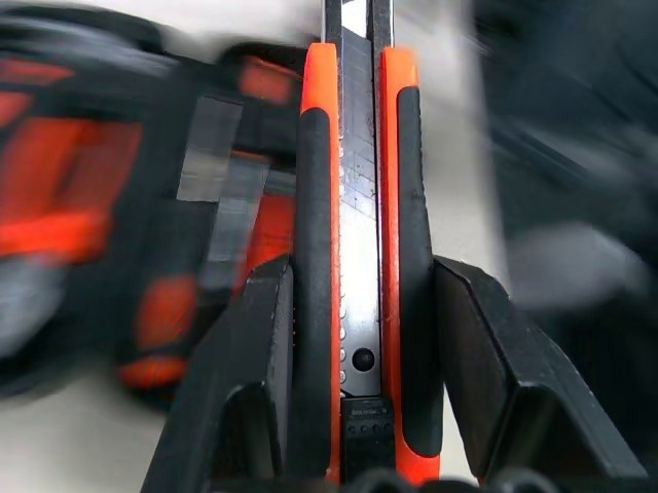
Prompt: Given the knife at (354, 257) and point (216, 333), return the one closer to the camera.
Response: Point (216, 333).

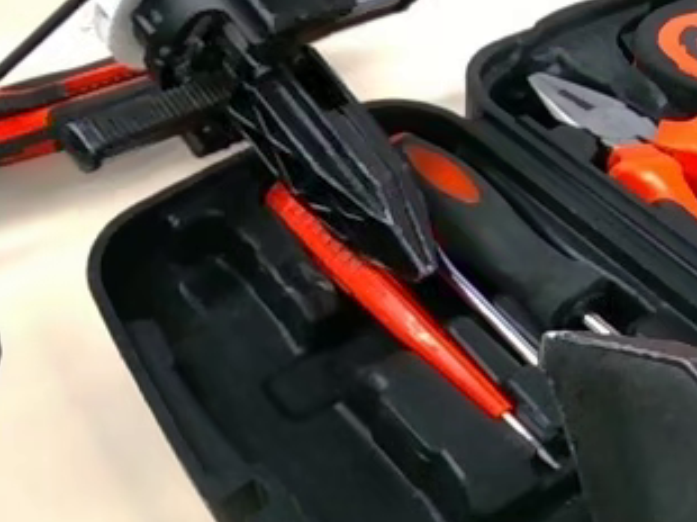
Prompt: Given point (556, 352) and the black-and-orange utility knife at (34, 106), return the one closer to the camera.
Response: Point (556, 352).

